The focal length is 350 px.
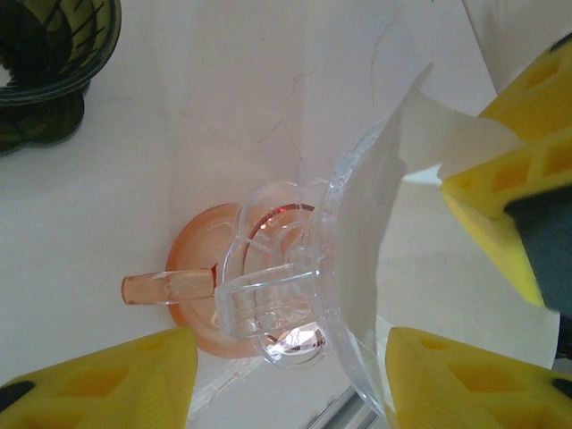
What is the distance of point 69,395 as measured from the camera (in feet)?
0.201

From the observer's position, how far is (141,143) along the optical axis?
9.21 inches

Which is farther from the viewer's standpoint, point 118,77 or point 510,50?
point 510,50

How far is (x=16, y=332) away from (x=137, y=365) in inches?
6.27

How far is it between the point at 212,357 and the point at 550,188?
0.713ft

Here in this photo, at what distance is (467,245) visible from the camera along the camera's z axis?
4.77 inches

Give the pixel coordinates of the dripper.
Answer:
(277,304)

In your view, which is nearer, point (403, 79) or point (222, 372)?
point (222, 372)

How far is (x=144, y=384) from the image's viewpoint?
64mm

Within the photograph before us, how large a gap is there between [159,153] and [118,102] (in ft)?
0.135

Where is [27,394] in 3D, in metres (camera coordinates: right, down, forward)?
(-0.045, 0.031, 0.060)

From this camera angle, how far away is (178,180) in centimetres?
24.4

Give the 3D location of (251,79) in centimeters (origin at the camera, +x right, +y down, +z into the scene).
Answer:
(-2.9, -11.4, 29.5)

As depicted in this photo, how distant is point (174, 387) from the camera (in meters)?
0.078

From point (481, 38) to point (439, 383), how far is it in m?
0.685

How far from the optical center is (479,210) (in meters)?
0.090

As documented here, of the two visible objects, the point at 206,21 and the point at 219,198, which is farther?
the point at 206,21

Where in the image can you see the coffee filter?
(371,232)

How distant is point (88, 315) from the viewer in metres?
0.200
